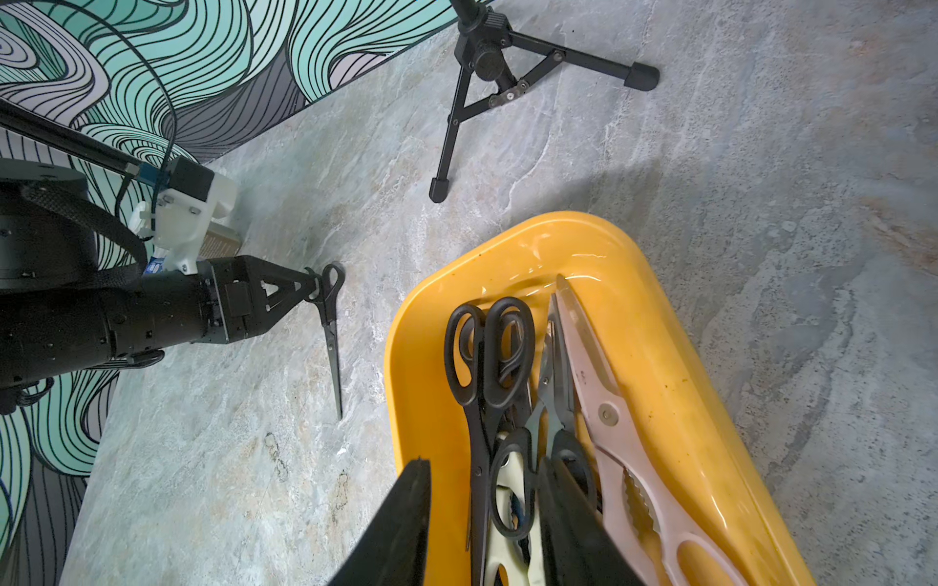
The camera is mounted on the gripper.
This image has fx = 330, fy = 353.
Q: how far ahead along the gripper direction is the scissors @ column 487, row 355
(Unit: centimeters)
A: 11 cm
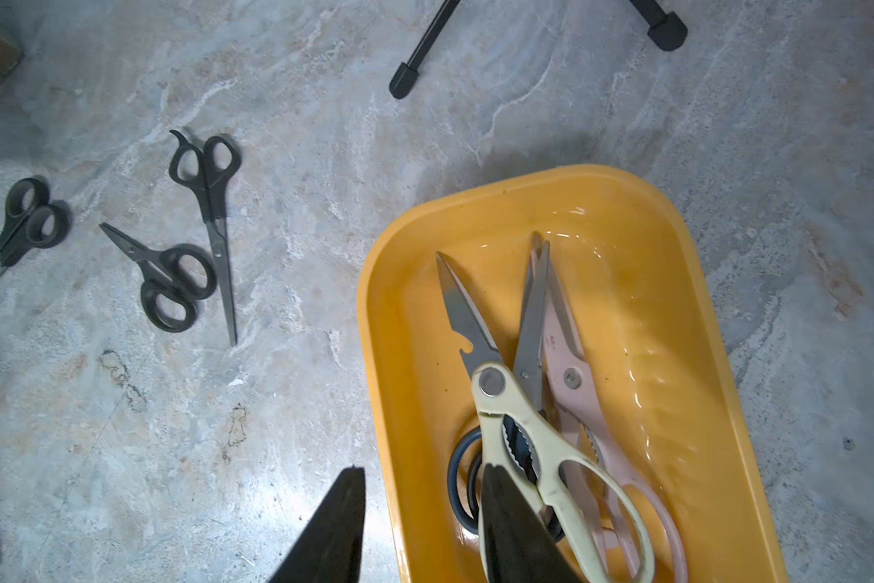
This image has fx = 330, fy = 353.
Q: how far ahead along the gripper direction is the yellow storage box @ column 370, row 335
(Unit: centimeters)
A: 8 cm
